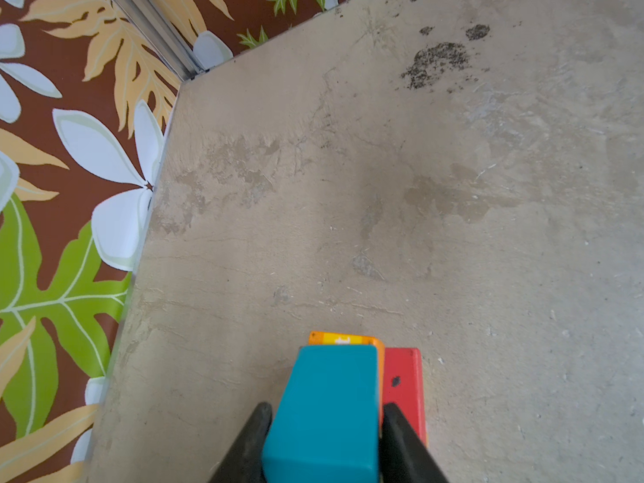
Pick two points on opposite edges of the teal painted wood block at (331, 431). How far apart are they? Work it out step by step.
Actual span ≈ 3.1 cm
Endpoints: (269, 431), (378, 431)
Apparent span = 378 - 269 = 109 px
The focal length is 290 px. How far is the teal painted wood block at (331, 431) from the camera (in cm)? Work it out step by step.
Distance = focal length * actual span / apparent span = 290 * 3.1 / 109 = 8.2 cm
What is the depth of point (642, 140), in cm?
17.9
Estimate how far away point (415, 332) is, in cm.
18.7
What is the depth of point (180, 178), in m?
0.349
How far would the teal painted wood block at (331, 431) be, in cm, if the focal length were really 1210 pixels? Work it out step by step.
Distance = focal length * actual span / apparent span = 1210 * 3.1 / 109 = 34.4 cm
